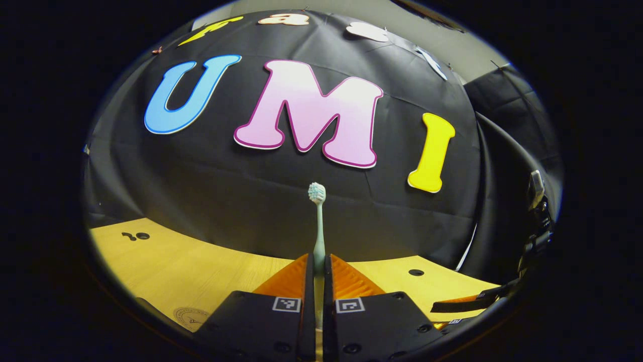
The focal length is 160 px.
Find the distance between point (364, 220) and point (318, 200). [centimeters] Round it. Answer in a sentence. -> The direct distance between point (364, 220) and point (318, 200) works out to 29 cm.
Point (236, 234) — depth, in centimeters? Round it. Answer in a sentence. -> The estimated depth of point (236, 234) from the camera is 38 cm.
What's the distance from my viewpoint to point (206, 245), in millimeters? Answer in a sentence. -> Point (206, 245) lies at roughly 368 mm from the camera.
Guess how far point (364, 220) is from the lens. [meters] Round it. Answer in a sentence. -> From where the picture was taken, point (364, 220) is about 0.42 m away.
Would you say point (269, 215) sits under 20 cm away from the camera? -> No
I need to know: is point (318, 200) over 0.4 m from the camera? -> No
